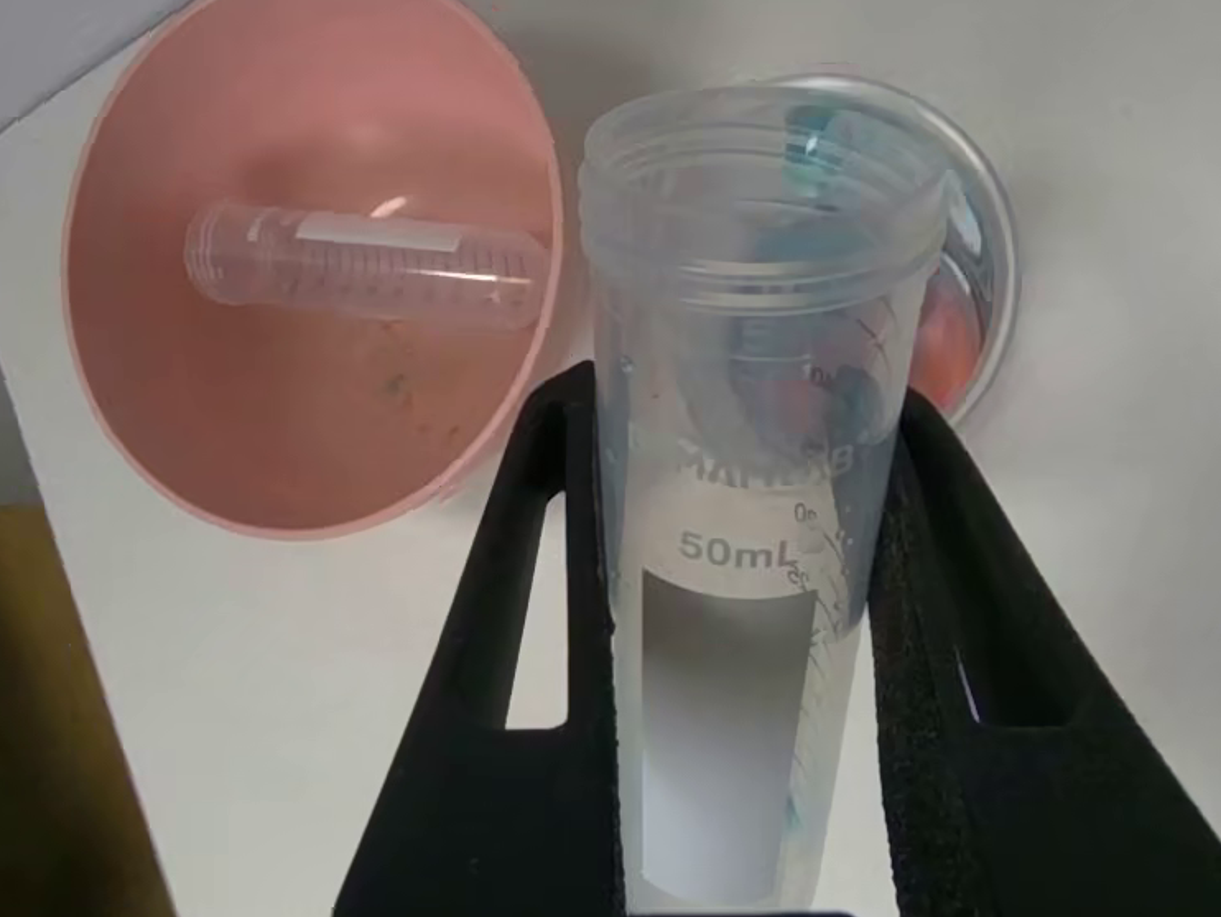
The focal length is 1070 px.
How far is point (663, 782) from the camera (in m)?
0.12
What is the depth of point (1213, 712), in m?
0.28
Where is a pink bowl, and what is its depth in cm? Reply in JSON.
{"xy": [324, 94], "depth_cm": 31.3}
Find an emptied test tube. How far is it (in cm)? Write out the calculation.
Position in the image: (376, 267)
Edges: (359, 315), (369, 218)
Apparent size = √((369 − 359)² + (315 − 218)²) = 98 px
Physical size ≈ 2.8 cm
Distance from the camera = focal length × physical size / apparent size = 1070 × 2.8 / 98 = 30.6 cm
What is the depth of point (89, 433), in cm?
39.4
